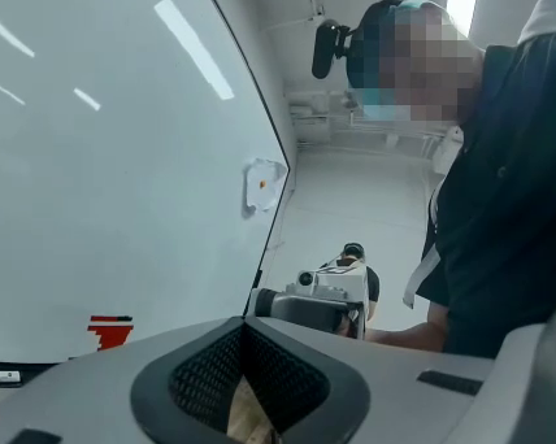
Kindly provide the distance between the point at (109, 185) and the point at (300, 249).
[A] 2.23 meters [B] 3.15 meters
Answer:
A
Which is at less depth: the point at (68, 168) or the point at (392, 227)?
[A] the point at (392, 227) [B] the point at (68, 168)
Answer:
B
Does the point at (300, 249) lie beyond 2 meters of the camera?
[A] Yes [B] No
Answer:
A
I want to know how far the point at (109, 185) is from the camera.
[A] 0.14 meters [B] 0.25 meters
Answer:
B
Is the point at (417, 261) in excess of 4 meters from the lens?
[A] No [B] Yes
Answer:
A
